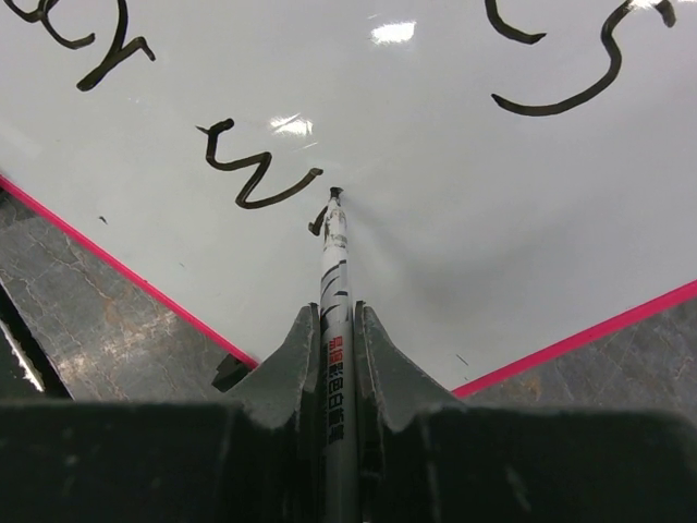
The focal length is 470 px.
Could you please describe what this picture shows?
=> A gripper holds a white marker with its tip against a whiteboard that has black handwritten strokes on it, with a grey, marble-like surface visible beyond the board's pinkish-red edge.
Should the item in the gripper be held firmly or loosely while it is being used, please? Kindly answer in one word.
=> Firmly
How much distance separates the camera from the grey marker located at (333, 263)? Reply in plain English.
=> Somewhere near 0.150 meters.
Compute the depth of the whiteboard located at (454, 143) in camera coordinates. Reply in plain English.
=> That's 0.161 meters.
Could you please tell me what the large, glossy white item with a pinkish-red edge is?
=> It is a whiteboard.
